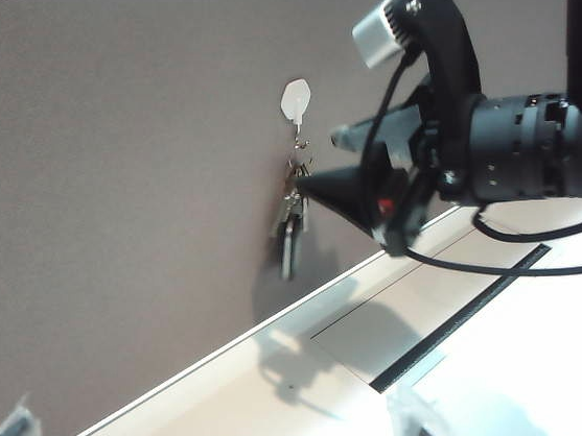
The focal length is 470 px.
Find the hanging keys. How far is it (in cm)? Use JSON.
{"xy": [291, 218], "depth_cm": 43.9}
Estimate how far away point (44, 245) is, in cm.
29.5
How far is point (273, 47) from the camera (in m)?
0.34
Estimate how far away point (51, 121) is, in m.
0.26
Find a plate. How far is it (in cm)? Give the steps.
Location: (295, 99)
Opposite edges: (288, 119), (302, 79)
Span in pixels = sqrt((302 - 288)^2 + (119 - 79)^2) = 42 px
Physical span: about 3.2 cm
Depth = focal length * physical span / span in pixels = 470 * 3.2 / 42 = 35.8 cm
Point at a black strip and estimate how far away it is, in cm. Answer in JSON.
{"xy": [461, 323], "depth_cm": 52.2}
